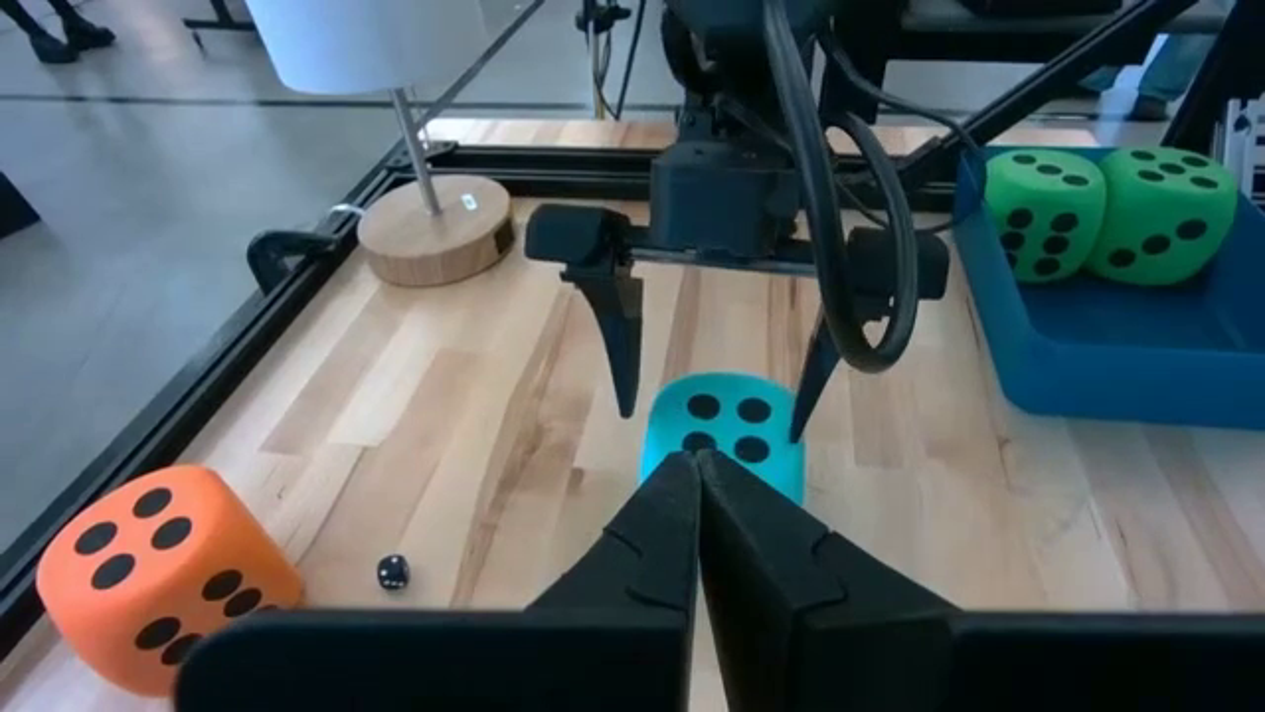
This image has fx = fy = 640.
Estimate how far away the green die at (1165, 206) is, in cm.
47.6
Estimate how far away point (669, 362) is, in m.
0.471
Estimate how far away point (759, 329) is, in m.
0.492
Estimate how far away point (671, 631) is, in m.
0.035
